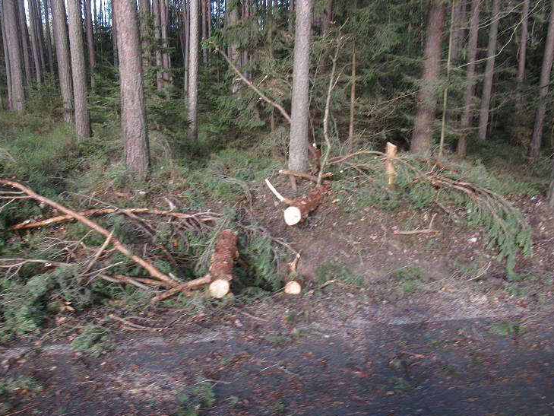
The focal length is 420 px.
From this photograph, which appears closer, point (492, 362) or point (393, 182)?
point (492, 362)

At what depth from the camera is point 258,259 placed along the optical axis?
761 centimetres

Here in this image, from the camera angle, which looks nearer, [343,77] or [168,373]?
[168,373]

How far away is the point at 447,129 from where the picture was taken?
39.4 feet

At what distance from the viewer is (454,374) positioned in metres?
4.71

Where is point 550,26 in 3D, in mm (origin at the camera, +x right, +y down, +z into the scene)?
(10752, -7136, 16418)

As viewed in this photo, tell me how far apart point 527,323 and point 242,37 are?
958 centimetres

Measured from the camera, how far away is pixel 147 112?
33.1 feet

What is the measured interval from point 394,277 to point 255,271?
2458 mm

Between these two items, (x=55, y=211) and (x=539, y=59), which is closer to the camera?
(x=55, y=211)

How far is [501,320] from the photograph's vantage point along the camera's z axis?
5985mm

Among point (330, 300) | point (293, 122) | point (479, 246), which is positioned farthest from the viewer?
point (293, 122)

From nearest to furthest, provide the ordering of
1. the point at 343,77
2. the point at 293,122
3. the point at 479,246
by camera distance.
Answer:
1. the point at 479,246
2. the point at 293,122
3. the point at 343,77

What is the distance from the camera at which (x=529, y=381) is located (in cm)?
455

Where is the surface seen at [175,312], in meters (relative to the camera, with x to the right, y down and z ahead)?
(-1.44, 1.48, 6.06)

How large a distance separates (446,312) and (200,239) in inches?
171

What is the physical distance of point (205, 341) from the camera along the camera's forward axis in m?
5.35

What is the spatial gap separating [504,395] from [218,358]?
10.1 feet

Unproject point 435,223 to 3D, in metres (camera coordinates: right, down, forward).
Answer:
(3.15, 0.32, 8.36)

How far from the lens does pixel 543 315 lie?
609 centimetres

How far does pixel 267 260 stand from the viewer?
24.7ft

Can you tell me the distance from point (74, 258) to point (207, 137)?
7590mm

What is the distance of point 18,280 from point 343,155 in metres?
6.94
